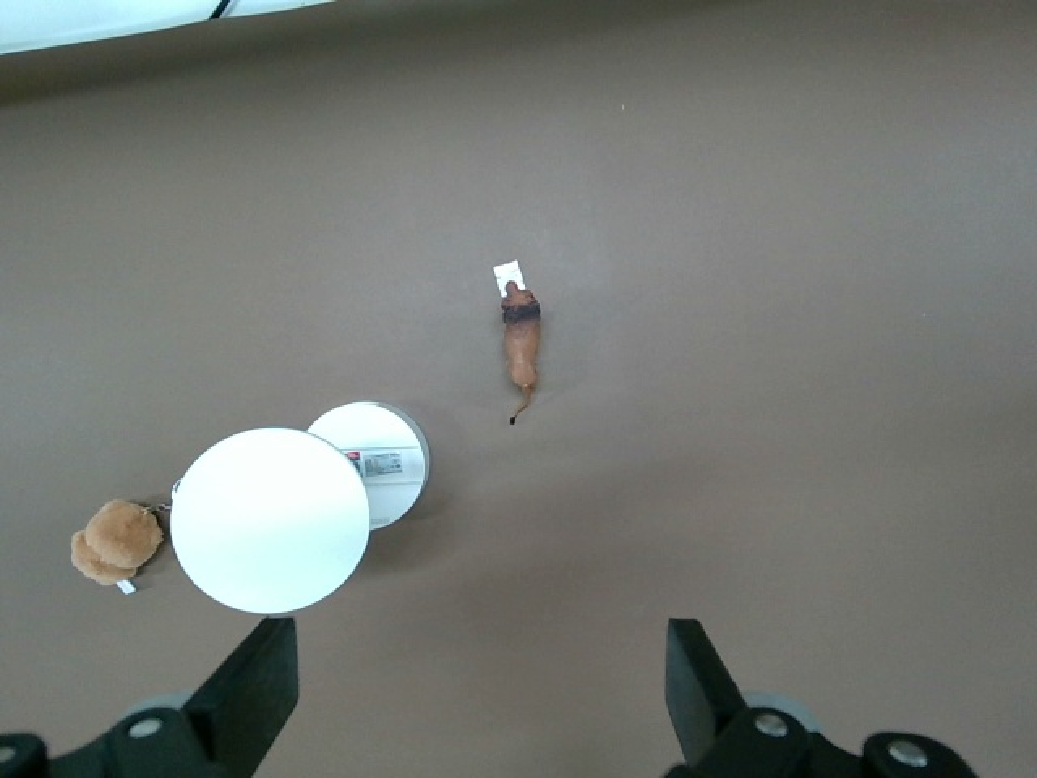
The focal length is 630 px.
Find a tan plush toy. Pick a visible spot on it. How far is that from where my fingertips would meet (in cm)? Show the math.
Where the fingertips would meet: pixel (484, 633), depth ≈ 16.4 cm
Tan plush toy: pixel (120, 538), depth ≈ 56.9 cm
Ahead = object depth − fingertip depth = 56.9 − 16.4 = 40.5 cm
Right of the fingertips ≈ -35.8 cm
Down from the fingertips ≈ 6.8 cm
Total distance = √(ahead² + right² + down²) = √(40.5² + (-35.8)² + 6.8²) = 54.5 cm
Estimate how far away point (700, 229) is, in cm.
60.2
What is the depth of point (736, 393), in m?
0.611
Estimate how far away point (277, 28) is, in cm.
58.3
